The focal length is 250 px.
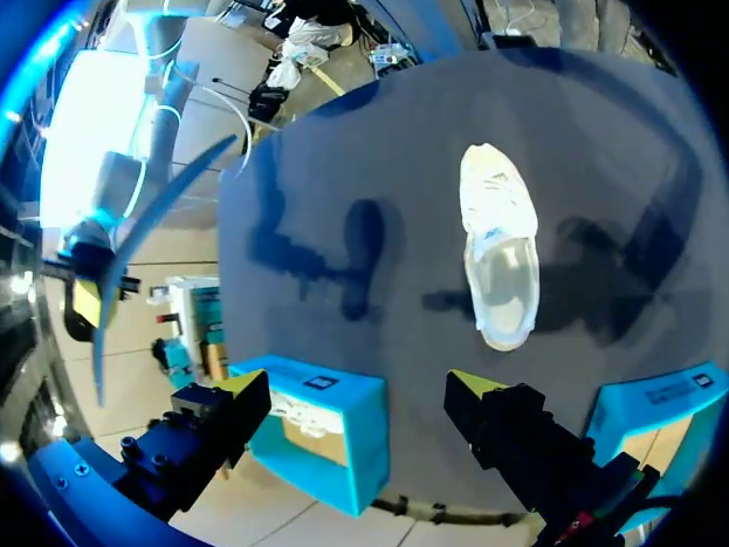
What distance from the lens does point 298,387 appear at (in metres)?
0.420

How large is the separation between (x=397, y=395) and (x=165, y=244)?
2.016 metres

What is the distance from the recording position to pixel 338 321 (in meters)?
0.503

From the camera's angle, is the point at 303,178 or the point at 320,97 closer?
the point at 303,178

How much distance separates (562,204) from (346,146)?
0.428m

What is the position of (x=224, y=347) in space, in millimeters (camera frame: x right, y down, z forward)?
(-1000, 521, 1506)

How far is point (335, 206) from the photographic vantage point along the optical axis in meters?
0.501

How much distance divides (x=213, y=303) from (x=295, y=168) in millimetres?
1409

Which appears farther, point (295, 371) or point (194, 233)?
point (194, 233)

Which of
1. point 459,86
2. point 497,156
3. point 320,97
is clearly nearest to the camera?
point 497,156

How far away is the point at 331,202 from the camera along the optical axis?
1.657 feet

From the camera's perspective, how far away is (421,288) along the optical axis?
40.8 centimetres

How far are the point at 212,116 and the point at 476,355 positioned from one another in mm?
2453

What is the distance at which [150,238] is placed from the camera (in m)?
1.370

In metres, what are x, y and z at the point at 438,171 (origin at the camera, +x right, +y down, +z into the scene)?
(0.126, -0.174, 0.384)

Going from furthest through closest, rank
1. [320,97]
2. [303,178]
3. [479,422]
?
[320,97] → [303,178] → [479,422]

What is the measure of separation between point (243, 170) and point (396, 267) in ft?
2.055

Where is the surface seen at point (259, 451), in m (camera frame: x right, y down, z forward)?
(-0.300, 0.509, 0.527)

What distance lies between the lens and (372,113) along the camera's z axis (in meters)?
0.446

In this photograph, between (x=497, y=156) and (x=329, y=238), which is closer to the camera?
(x=497, y=156)

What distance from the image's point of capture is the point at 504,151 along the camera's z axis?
0.320 m

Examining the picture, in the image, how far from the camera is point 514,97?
0.962ft

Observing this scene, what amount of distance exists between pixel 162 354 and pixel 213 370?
1.373 ft
